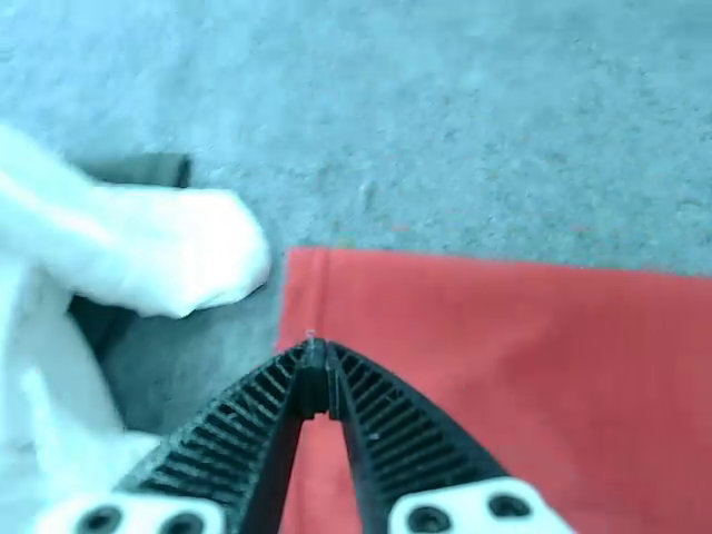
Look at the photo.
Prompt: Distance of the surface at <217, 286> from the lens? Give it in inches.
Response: approx. 8.6 inches

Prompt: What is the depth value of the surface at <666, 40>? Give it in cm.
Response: approx. 28.8 centimetres

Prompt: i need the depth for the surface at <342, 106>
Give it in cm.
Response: approx. 26.7 centimetres

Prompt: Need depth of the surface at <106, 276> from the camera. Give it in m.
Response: approx. 0.198 metres

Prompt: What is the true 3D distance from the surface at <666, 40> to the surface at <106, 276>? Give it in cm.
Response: approx. 31.9 centimetres

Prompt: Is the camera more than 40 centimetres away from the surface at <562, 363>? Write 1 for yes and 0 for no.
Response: 0

